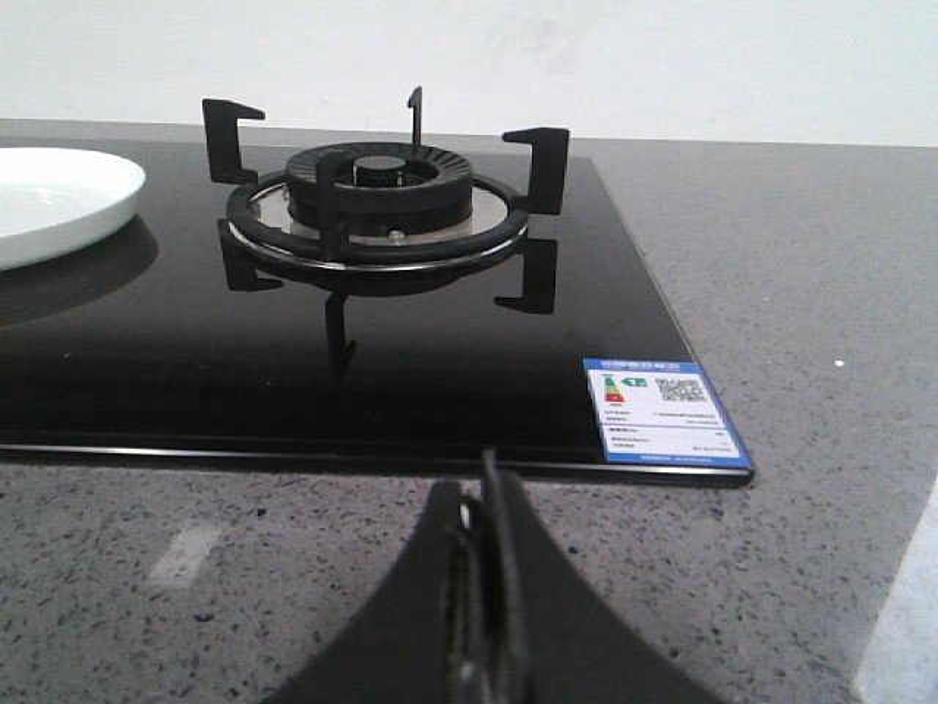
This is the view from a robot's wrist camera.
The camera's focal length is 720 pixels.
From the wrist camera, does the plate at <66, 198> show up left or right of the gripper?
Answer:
Left, that's it.
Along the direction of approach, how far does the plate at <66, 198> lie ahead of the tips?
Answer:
33.9 cm ahead.
